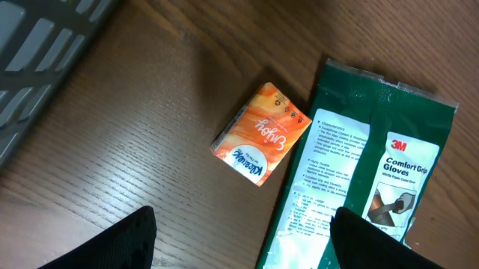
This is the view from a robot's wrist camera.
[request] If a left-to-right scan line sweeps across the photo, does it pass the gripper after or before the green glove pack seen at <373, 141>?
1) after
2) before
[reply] 2)
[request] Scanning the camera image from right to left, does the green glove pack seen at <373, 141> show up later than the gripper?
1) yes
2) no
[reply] 2)
